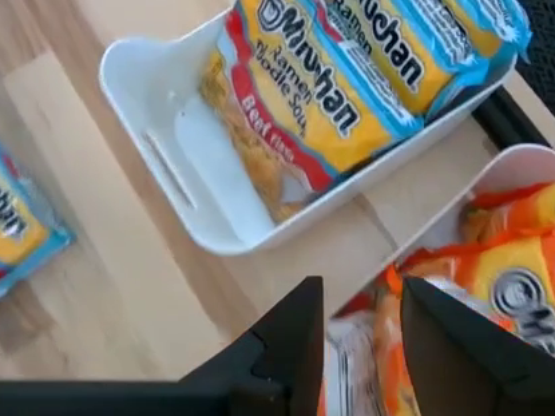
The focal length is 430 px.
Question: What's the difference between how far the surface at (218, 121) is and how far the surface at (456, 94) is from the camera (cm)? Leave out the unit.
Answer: 11.5

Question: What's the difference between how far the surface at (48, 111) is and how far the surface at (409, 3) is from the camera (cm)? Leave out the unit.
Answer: 14.4

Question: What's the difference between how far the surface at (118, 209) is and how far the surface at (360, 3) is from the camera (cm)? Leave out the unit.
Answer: 10.6

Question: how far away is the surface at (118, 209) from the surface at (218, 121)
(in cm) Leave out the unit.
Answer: 9.4

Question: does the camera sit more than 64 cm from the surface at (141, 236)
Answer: No.

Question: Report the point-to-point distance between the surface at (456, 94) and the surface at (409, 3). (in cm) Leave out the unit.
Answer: 4.7

